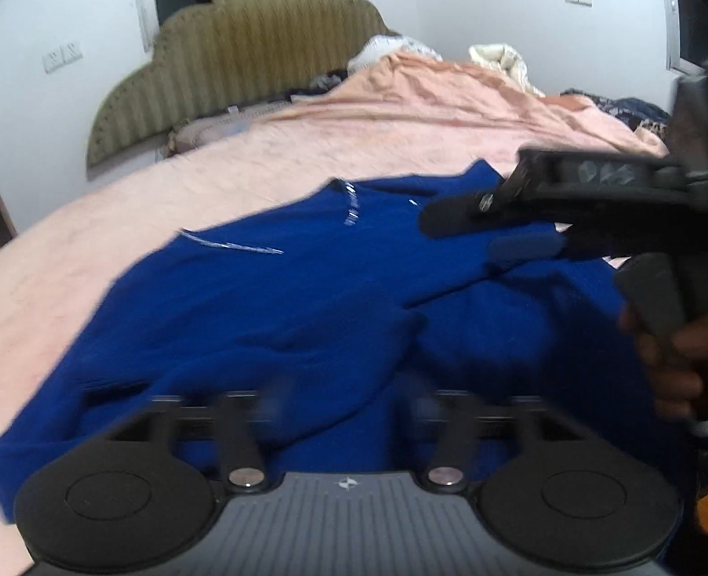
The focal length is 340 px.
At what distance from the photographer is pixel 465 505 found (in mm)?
50

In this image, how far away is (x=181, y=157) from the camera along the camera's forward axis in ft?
2.042

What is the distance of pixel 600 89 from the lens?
1314mm

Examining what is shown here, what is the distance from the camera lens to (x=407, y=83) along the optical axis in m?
0.751

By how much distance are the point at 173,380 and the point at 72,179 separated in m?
1.421

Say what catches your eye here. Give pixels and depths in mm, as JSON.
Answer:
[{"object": "peach-pink bedsheet", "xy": [260, 166], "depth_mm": 490}]

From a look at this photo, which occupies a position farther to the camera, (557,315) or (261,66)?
(261,66)

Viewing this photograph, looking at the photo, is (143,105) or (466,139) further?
(143,105)

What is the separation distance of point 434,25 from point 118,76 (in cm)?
203.2

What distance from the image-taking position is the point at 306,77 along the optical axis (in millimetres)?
1521

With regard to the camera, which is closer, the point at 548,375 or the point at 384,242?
the point at 548,375

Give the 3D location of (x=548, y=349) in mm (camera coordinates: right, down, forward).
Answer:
(117, 36, 177)

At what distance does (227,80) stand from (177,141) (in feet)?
1.358

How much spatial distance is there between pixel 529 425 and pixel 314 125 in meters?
0.714

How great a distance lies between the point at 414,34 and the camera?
1902mm

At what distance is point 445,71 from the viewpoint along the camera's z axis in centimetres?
77.6

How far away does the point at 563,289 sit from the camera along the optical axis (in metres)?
0.211

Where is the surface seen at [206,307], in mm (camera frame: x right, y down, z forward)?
(-105, 13, 226)
